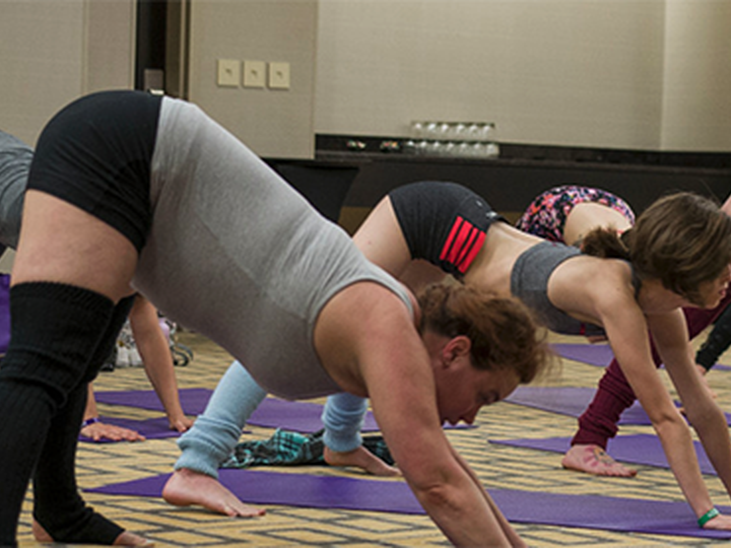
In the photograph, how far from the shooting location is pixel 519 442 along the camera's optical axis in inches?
174

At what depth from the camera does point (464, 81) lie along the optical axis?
31.2ft

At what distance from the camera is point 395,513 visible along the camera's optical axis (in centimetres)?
315

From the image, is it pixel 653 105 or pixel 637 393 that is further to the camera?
pixel 653 105

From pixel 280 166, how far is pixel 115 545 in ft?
13.0

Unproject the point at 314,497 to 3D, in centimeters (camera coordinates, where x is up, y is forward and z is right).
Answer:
(-46, 329, -10)

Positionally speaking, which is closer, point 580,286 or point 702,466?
point 580,286

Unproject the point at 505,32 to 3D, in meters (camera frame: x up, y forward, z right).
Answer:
(1.47, 9.65, 0.85)

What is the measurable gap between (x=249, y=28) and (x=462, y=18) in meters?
1.96

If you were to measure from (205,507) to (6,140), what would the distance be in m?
1.25

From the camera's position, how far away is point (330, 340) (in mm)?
2132

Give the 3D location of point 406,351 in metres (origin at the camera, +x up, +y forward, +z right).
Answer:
(-0.10, 2.07, 0.05)

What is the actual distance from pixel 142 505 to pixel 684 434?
1076 millimetres

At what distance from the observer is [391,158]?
807 centimetres

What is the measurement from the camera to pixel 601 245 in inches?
128

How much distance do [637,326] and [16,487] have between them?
1413mm

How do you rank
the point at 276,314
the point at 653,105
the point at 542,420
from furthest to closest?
the point at 653,105 > the point at 542,420 > the point at 276,314

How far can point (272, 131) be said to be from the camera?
802cm

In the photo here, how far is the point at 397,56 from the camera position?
365 inches

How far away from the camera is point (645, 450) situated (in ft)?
14.1

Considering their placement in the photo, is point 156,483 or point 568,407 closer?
point 156,483

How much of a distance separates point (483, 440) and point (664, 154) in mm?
5309

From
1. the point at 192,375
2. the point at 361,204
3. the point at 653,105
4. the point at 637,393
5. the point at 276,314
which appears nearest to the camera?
the point at 276,314
